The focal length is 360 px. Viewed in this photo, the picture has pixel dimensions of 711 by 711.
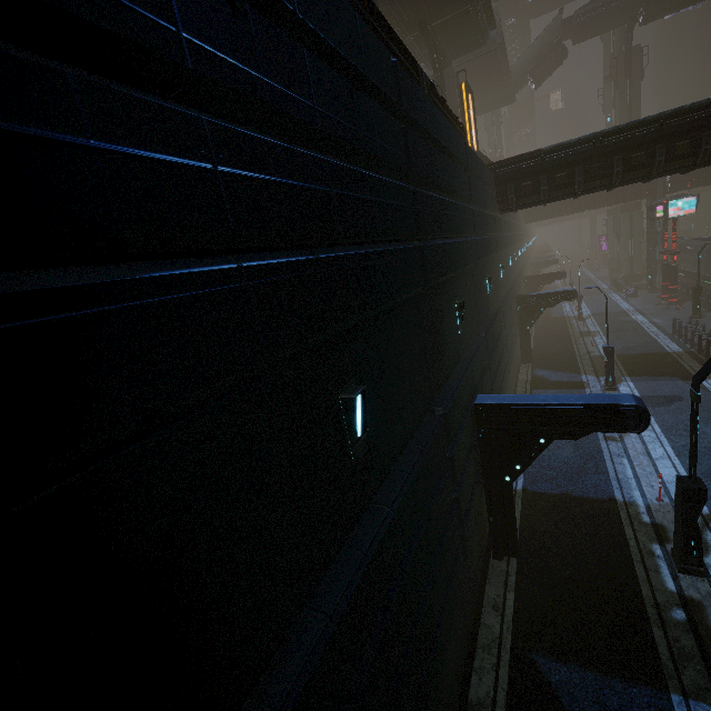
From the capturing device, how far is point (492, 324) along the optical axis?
1344 centimetres

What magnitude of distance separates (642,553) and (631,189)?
41.5 meters

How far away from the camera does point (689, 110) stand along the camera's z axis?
13242mm

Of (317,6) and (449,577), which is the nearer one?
(317,6)

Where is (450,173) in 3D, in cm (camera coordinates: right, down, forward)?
(227, -434, 849)

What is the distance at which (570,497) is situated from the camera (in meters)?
12.2

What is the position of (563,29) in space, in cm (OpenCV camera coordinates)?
(2351, -3680, 4012)

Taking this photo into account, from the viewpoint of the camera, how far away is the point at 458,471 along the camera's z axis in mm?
7461

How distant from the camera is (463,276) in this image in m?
10.2

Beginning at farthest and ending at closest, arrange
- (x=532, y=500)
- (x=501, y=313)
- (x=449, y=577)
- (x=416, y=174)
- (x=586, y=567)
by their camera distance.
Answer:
(x=501, y=313), (x=532, y=500), (x=586, y=567), (x=449, y=577), (x=416, y=174)

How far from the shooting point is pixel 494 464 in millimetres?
9453

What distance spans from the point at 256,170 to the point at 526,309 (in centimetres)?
2509

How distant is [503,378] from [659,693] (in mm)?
10392

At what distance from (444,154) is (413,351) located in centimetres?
556

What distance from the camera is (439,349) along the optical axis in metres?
7.52

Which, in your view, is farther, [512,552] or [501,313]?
[501,313]

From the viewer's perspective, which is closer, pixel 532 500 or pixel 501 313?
pixel 532 500

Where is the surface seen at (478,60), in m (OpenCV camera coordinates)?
(12.15, -29.19, 35.19)

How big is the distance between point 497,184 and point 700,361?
16.1 m

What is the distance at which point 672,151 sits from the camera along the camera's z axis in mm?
13680

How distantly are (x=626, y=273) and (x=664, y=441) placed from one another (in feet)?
142

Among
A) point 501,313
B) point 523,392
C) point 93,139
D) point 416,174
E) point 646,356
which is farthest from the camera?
point 646,356

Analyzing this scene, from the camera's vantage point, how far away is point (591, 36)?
40875 millimetres
